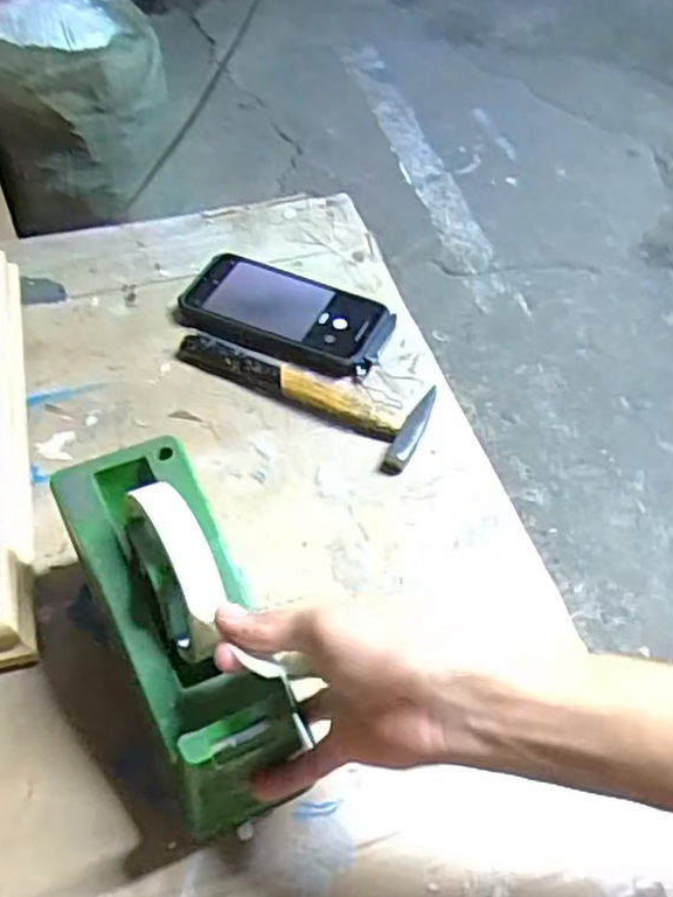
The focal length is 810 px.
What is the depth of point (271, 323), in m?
0.664
